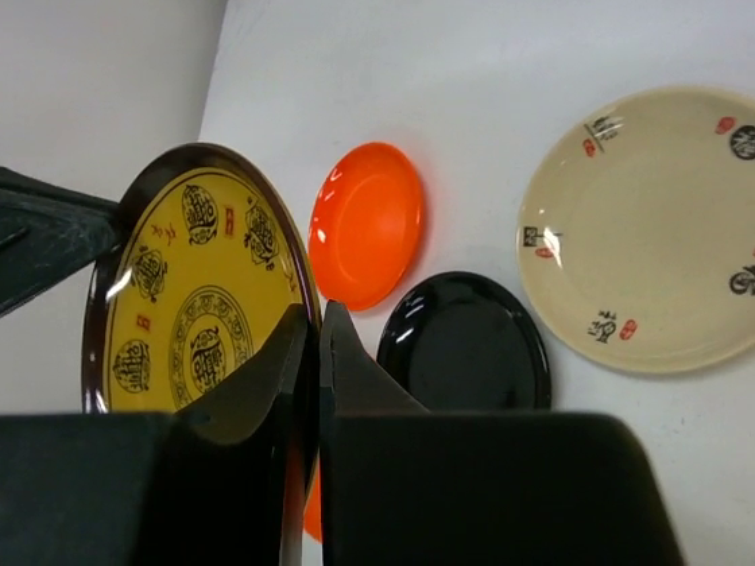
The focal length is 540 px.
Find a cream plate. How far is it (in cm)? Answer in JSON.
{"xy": [643, 229], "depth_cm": 29.2}
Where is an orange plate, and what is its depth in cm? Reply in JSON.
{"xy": [368, 209], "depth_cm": 48.3}
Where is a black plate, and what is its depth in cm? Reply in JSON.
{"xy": [461, 344], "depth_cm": 37.1}
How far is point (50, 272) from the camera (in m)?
0.22
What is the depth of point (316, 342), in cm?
11.6
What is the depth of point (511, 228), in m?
0.36
